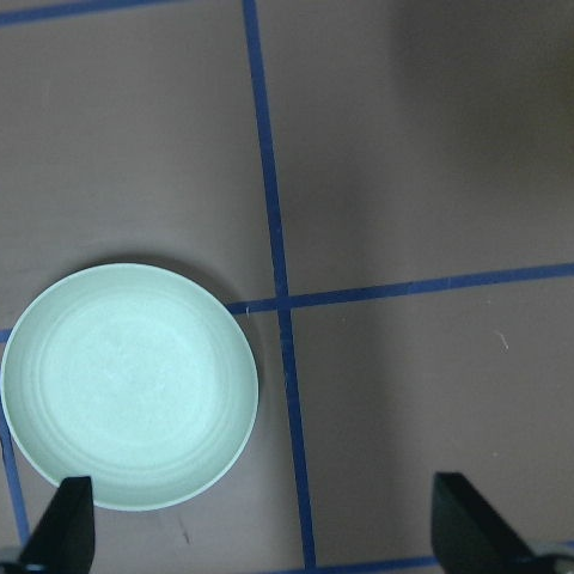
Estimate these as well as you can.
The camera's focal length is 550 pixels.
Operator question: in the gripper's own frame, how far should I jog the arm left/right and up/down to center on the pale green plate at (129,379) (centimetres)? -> left: 8.3 centimetres / down: 4.7 centimetres
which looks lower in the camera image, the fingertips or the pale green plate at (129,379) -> the fingertips
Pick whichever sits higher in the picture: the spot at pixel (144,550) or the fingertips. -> the fingertips
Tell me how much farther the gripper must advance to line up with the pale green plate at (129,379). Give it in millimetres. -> about 287 millimetres
